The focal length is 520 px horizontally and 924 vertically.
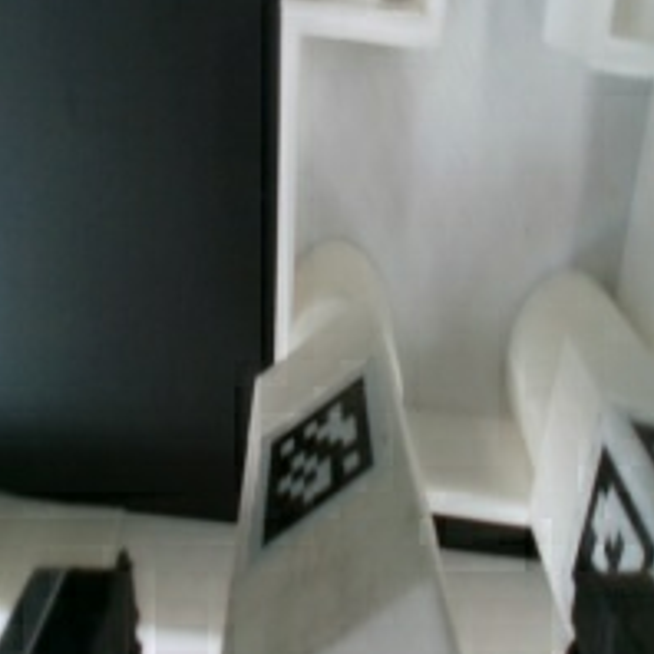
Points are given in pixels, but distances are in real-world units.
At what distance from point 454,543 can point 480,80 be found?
0.284 feet

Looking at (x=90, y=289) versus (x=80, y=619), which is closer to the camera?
(x=80, y=619)

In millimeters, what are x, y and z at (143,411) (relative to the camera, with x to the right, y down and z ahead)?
(-58, 15, 164)

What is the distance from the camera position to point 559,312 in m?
0.141

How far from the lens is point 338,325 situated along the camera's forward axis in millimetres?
119

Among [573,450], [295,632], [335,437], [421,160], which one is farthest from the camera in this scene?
[421,160]

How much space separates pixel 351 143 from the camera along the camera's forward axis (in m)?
0.144

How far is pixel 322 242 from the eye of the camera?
151 millimetres

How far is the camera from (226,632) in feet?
0.253

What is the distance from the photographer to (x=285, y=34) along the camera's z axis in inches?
4.44

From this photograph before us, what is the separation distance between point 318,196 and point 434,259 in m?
0.035

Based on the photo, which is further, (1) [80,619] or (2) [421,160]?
(2) [421,160]

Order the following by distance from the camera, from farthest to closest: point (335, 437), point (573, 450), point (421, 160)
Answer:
point (421, 160), point (573, 450), point (335, 437)

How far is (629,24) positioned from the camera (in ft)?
0.453

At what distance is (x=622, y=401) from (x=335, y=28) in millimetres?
77

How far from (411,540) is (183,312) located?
0.339 ft

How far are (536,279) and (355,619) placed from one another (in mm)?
108

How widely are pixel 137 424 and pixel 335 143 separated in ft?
0.264

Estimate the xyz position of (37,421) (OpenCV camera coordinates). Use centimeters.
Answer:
(-9.1, 1.7, 16.4)

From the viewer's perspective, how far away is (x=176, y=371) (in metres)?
0.161

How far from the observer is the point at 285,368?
0.389ft

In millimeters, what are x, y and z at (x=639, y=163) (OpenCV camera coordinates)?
(87, -26, 147)
